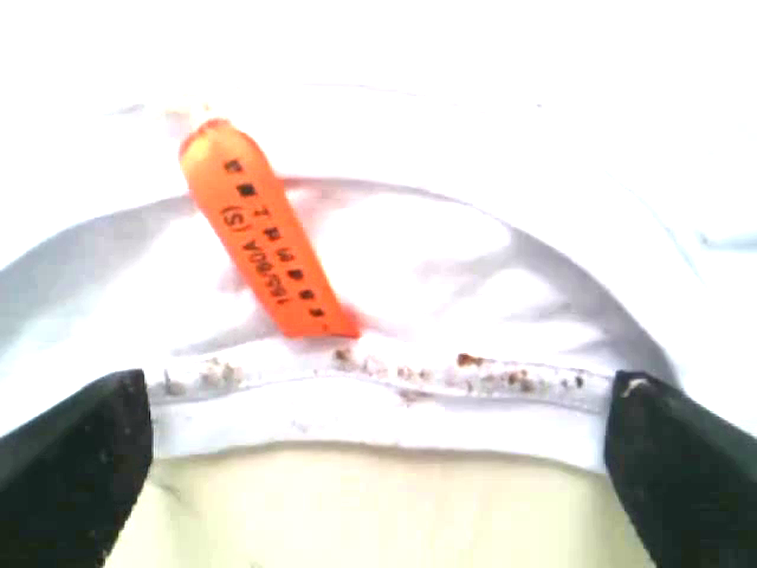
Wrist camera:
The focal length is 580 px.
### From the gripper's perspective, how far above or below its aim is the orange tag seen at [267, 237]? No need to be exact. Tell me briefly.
4 centimeters up relative to the gripper axis.

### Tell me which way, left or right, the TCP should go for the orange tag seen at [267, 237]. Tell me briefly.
Looks like left.

